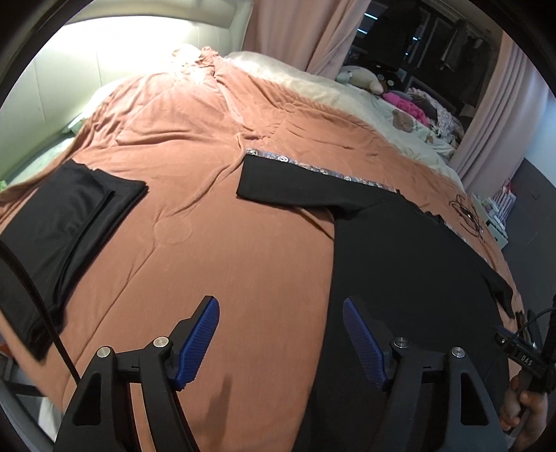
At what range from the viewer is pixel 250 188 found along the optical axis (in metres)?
0.37

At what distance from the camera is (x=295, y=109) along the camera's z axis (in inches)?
30.82

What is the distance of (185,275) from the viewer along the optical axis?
0.736ft

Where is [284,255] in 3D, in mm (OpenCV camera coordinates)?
(9, 40, 287)

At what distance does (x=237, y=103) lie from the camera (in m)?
0.66

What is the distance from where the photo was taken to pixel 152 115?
15.85 inches

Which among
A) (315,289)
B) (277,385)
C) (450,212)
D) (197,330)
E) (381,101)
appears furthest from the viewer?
(381,101)

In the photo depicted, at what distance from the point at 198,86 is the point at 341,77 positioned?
3.681 ft

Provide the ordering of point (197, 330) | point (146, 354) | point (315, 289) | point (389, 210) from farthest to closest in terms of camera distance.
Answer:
point (389, 210), point (315, 289), point (197, 330), point (146, 354)

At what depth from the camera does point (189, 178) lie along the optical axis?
13.58 inches

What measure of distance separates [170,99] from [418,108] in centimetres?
175.3

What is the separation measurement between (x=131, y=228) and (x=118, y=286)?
0.09 meters

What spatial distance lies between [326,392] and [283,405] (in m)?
0.05

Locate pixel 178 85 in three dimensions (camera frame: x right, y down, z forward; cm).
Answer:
(-27.5, -39.8, 46.0)

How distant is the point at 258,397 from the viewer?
0.509 feet

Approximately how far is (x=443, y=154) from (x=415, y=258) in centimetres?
156.4

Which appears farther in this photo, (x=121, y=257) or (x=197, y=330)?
(x=121, y=257)

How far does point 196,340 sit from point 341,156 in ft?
2.12

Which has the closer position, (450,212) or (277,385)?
(277,385)

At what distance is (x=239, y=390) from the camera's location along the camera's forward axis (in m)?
0.16

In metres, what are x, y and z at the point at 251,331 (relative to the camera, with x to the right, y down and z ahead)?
(-0.027, 0.109, 0.203)

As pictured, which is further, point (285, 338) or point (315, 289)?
point (315, 289)

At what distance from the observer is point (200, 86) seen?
0.52 meters
